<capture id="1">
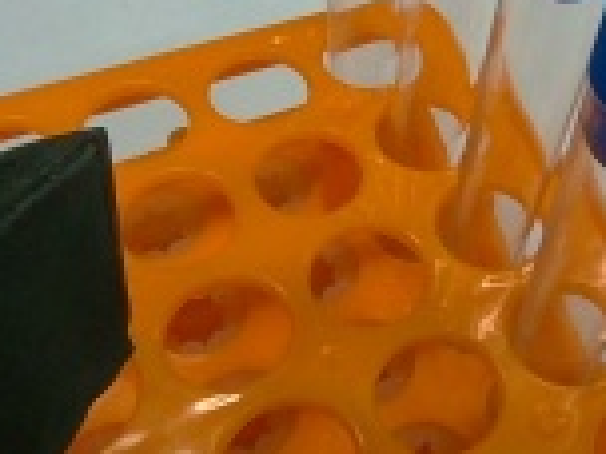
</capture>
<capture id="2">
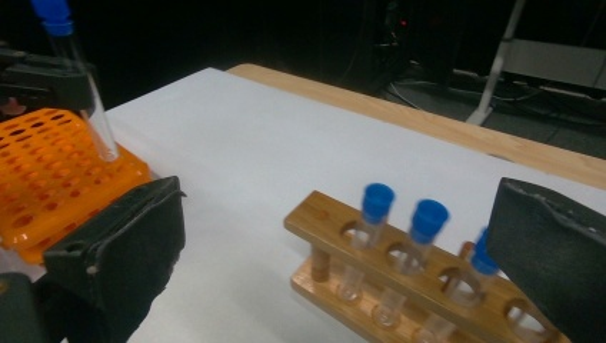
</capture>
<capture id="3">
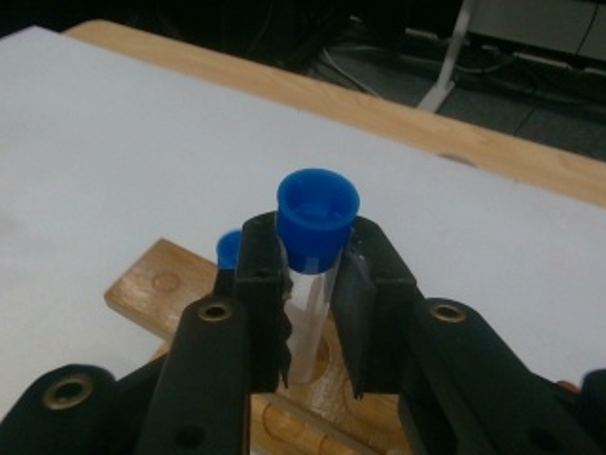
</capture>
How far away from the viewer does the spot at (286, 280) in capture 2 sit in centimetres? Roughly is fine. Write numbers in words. Twenty-six centimetres.
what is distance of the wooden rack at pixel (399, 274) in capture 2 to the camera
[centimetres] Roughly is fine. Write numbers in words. Seventeen centimetres.
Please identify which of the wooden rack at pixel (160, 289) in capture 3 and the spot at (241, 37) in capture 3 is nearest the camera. The wooden rack at pixel (160, 289) in capture 3.
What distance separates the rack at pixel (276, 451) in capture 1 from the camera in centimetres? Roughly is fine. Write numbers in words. Twelve centimetres.
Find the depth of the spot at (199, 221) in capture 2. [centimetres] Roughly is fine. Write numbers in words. Thirty-two centimetres.
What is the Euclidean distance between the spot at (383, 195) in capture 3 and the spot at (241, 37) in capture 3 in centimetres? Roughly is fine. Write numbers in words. One hundred thirty-seven centimetres.
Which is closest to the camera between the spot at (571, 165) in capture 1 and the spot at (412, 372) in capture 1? The spot at (571, 165) in capture 1.
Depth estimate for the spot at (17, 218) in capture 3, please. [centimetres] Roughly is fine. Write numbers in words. Twenty-nine centimetres.
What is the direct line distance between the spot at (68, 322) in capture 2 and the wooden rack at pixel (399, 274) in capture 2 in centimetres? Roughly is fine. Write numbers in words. Fifteen centimetres.
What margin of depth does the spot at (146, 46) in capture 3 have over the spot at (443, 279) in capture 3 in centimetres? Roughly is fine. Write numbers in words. Twenty-five centimetres.
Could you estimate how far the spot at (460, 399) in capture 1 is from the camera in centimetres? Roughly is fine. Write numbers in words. Thirteen centimetres.
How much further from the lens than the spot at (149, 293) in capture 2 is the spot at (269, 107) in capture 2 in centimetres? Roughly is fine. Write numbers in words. Forty-three centimetres.
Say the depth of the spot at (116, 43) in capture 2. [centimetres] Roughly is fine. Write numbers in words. One hundred one centimetres.
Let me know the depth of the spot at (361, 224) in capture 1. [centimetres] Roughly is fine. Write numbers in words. Fourteen centimetres.
